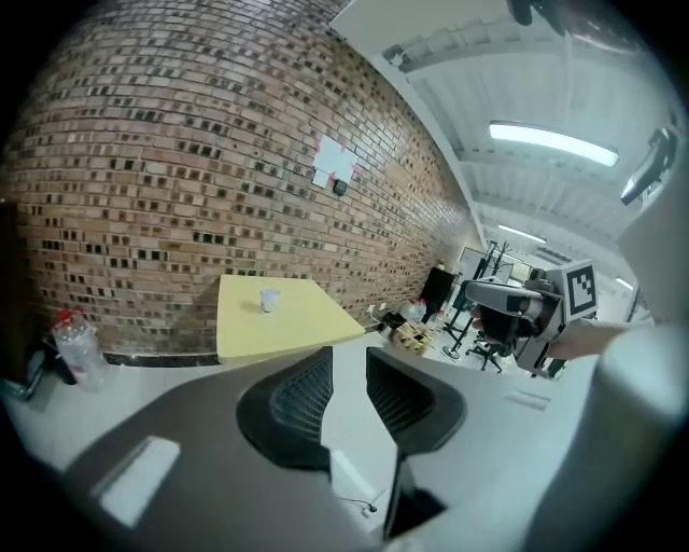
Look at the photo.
For the surface at (336, 235) versus the cup near (269, 300), the deeper object is the surface at (336, 235).
The 3D distance between the yellow table near (291, 323) and the surface at (336, 235) comes to 75 cm.
Taking depth into account, the cup near (269, 300) and the surface at (332, 120) are 110 cm apart.
The yellow table near (291, 323) appears at a camera distance of 63 cm.
From where the picture was taken, the surface at (208, 169) is about 56 cm away.
